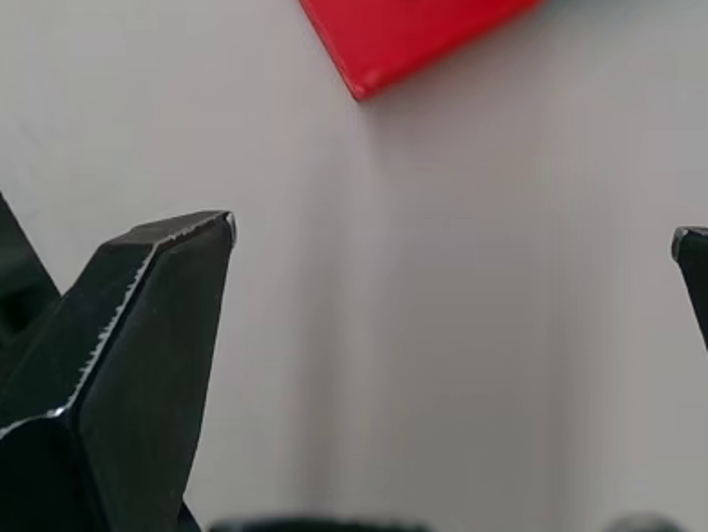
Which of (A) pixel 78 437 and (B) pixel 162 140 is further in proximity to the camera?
(B) pixel 162 140

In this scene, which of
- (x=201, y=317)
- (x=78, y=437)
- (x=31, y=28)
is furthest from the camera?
(x=31, y=28)

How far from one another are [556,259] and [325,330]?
0.259ft

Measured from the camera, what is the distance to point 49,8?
217 mm

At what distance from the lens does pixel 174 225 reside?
0.099 m

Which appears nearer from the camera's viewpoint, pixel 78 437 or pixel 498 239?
pixel 78 437

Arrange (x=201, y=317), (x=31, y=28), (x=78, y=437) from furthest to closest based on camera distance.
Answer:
(x=31, y=28), (x=201, y=317), (x=78, y=437)

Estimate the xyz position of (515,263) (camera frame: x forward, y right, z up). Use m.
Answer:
(0.232, 0.053, 0.001)

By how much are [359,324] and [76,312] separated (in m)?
0.163

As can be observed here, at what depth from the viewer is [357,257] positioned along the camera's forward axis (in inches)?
8.96

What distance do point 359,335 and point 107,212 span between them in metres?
0.085

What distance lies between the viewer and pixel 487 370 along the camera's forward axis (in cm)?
23.3

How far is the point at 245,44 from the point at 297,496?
0.142m

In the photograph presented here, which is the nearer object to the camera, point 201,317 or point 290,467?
point 201,317

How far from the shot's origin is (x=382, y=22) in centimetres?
22.2

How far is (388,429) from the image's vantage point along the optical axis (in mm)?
231

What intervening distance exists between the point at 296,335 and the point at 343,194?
0.152ft

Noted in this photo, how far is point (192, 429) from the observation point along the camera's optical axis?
0.088 meters

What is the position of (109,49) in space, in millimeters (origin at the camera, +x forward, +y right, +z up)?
(219, -75, 66)

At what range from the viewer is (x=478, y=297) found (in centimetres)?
23.2

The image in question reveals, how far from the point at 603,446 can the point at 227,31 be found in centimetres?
18.2

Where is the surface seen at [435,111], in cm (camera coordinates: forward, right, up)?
(22.8, 2.7, 5.0)

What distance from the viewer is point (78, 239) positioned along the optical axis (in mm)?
221
